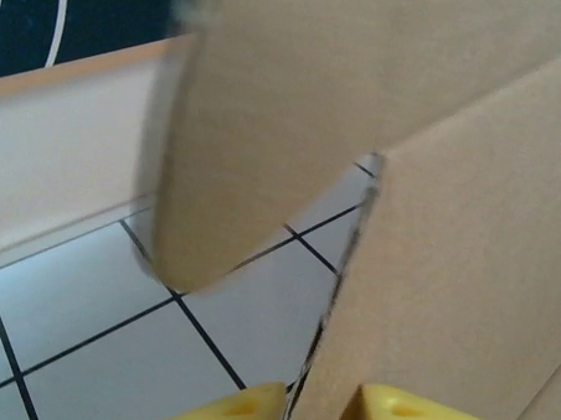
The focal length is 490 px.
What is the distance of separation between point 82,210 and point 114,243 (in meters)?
0.051

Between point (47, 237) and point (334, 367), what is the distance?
35.4cm

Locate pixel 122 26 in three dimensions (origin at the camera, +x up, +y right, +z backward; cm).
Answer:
(13.1, -11.2, -36.3)

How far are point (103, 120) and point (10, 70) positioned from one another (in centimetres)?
7.0

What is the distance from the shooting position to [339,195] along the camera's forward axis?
41.1 centimetres

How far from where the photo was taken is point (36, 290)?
0.340 m

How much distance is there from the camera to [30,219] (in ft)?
1.274

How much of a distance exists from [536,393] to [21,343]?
11.71 inches

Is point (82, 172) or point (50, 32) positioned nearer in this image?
point (50, 32)

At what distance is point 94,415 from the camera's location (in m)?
0.267

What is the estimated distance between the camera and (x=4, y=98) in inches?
13.51

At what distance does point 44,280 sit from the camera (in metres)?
0.347

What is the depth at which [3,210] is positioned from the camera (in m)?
0.378

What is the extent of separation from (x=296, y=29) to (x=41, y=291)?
1.099 feet

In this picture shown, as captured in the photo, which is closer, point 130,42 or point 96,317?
point 96,317

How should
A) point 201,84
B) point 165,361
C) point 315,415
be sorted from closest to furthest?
point 201,84 → point 315,415 → point 165,361

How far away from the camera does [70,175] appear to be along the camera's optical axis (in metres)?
0.394

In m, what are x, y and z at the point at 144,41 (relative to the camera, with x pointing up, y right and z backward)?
(0.125, -0.100, -0.377)

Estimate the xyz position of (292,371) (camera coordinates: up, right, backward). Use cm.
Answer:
(-9.4, 0.7, -28.3)

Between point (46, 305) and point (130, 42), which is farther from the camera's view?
point (130, 42)

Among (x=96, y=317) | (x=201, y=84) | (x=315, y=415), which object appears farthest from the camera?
(x=96, y=317)

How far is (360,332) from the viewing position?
8.3cm
